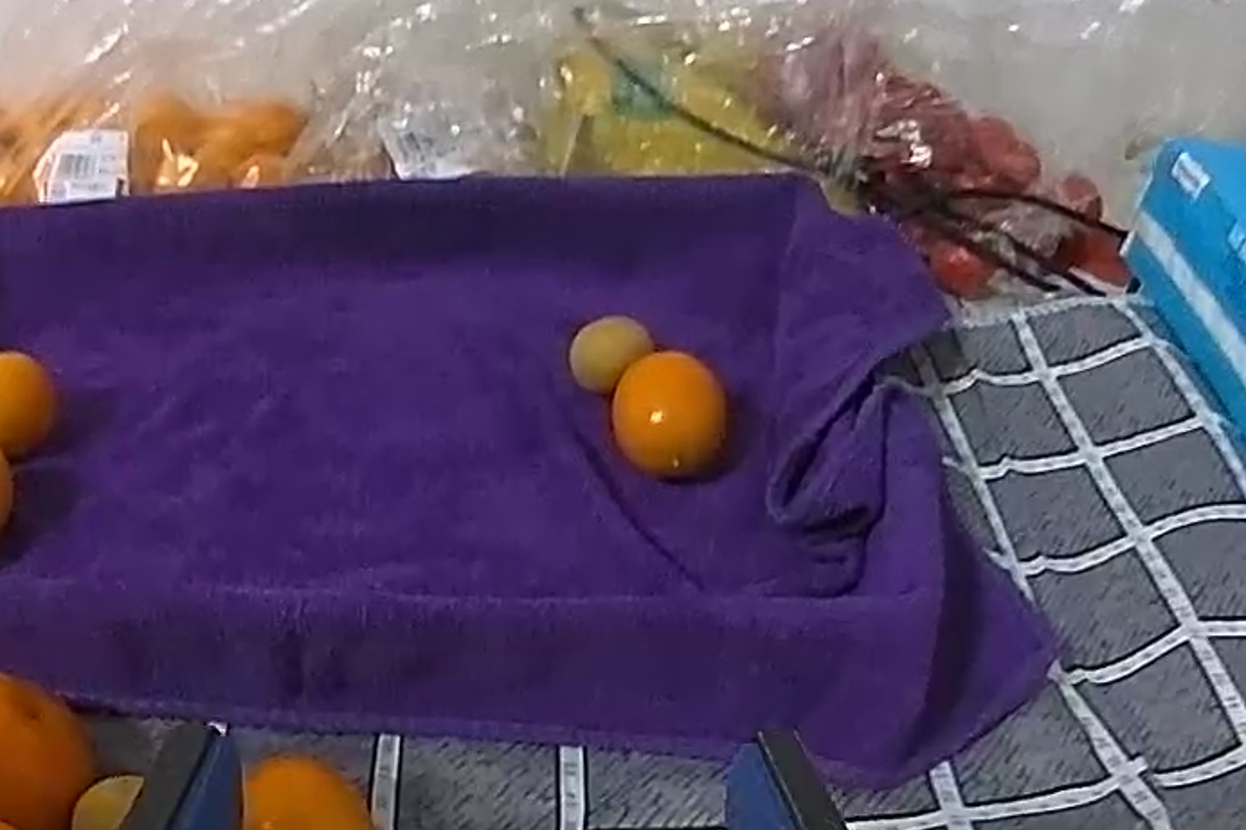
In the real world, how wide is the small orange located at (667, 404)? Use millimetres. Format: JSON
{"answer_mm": 32}
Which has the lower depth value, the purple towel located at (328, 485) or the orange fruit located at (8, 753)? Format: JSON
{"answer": "orange fruit"}
